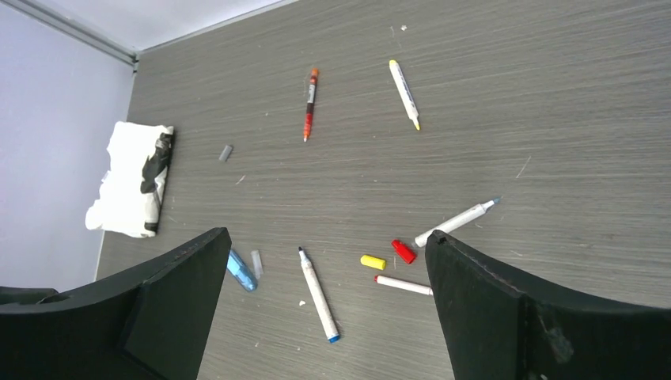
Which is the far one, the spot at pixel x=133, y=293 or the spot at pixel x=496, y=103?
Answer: Looking at the spot at pixel x=133, y=293 and the spot at pixel x=496, y=103, the one further back is the spot at pixel x=496, y=103.
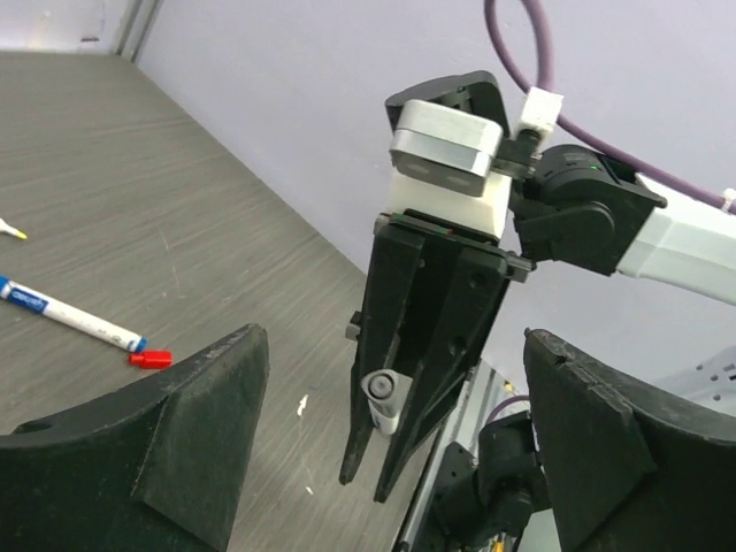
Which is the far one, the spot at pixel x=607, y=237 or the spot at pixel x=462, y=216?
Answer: Looking at the spot at pixel x=607, y=237 and the spot at pixel x=462, y=216, the one further back is the spot at pixel x=607, y=237.
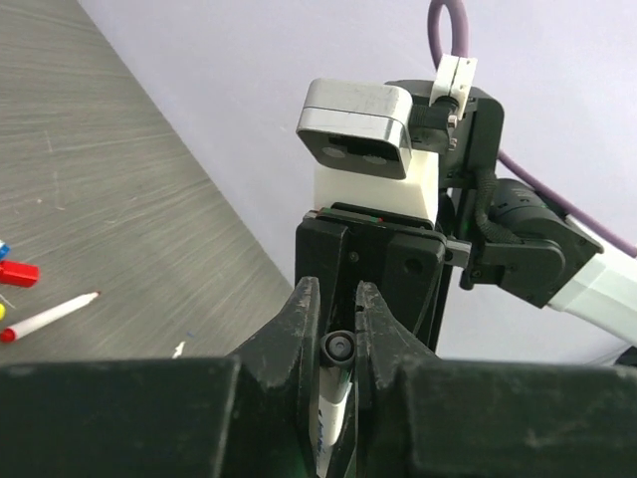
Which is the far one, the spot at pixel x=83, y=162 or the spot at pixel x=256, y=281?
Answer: Looking at the spot at pixel x=83, y=162 and the spot at pixel x=256, y=281, the one further back is the spot at pixel x=256, y=281.
